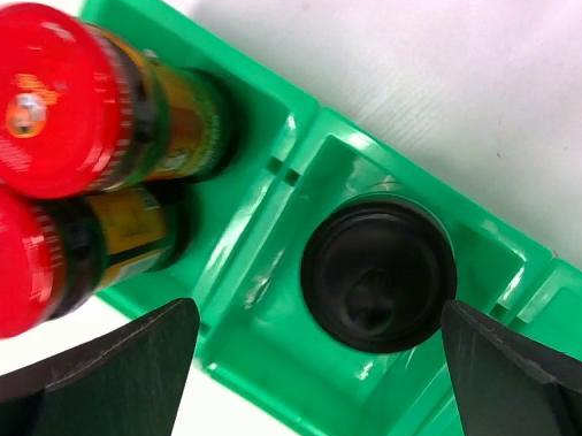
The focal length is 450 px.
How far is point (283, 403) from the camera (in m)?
0.270
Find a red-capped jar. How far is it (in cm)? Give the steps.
Position in the image: (81, 114)
Opposite edges: (105, 31), (105, 190)
Apparent size = 190 - 31 = 159 px
Physical size ≈ 5.6 cm
Distance = focal length × physical size / apparent size = 450 × 5.6 / 159 = 15.8 cm
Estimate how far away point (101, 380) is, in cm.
9.3
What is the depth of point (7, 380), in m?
0.084
